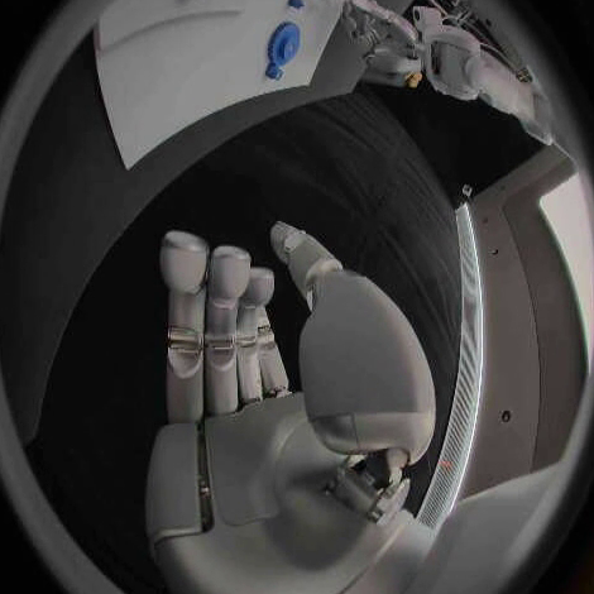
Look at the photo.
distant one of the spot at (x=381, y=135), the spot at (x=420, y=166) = spot at (x=420, y=166)
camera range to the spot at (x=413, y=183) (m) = 1.43
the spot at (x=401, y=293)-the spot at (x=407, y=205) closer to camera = spot at (x=401, y=293)
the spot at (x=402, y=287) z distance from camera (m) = 0.99
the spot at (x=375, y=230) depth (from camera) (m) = 0.99
